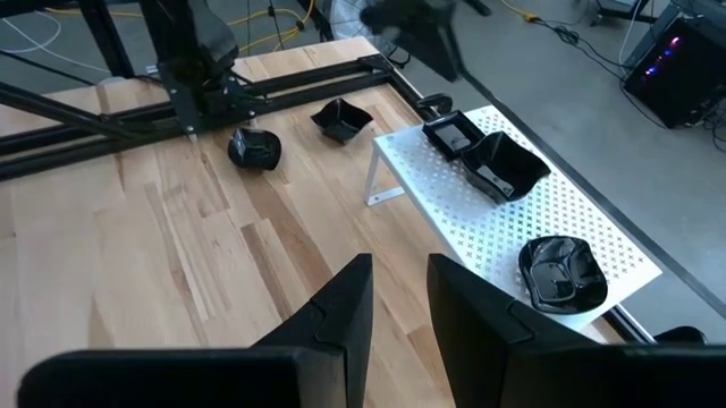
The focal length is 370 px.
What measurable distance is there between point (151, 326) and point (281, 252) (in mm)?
184

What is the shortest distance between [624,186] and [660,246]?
385mm

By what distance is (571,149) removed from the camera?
2.183 metres

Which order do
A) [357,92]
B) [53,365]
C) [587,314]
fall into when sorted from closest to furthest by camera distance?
[53,365], [587,314], [357,92]

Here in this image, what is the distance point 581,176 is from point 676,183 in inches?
23.64

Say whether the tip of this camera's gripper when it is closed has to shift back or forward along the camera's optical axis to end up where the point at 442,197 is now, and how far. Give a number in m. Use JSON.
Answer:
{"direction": "forward", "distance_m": 0.345}

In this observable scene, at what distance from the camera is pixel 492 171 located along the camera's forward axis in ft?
1.591

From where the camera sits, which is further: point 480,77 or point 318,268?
point 480,77

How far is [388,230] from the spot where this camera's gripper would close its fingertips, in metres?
0.472

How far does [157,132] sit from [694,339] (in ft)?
2.822

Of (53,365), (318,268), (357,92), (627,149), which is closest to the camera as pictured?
(53,365)

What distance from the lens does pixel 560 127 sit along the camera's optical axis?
90.03 inches

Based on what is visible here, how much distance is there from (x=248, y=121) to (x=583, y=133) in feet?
7.374

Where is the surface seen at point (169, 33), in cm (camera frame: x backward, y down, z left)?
(-53.2, -25.0, 29.2)

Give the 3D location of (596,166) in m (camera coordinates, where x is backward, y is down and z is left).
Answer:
(-2.122, -0.227, -1.303)

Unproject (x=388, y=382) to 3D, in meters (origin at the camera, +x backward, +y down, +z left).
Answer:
(-0.447, 0.215, -0.022)

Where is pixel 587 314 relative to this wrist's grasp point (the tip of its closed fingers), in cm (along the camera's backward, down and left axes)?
(-27.1, 9.5, -21.4)

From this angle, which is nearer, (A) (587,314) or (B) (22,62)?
(A) (587,314)

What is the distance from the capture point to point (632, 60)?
108.45 inches

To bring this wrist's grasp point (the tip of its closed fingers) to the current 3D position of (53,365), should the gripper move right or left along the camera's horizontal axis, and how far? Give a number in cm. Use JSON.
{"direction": "left", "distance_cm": 4.1}

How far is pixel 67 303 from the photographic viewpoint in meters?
0.455

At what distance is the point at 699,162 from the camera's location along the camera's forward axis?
2253 millimetres

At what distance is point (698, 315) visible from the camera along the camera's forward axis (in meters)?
1.614

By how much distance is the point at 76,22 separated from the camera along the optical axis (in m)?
2.268

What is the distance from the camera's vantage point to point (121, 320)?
0.450 meters

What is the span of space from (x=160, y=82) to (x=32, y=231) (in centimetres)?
35.0

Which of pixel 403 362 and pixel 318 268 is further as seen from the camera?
pixel 318 268
